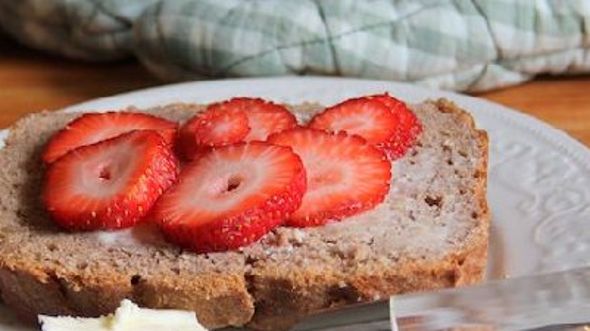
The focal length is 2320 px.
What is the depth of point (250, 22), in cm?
59.8
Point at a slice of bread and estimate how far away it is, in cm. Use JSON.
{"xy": [242, 277], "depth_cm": 47.7}
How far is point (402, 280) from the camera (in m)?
0.475
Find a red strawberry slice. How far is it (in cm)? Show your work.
Position in the image: (231, 196)
Opposite edges: (161, 227), (302, 165)
Size in the image = √((302 − 161)² + (227 − 165)²) = 154 px
True size ≈ 3.2 cm
Depth = focal length × true size ÷ size in the image = 2320 × 3.2 ÷ 154 = 48.2 cm
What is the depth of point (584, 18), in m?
0.590
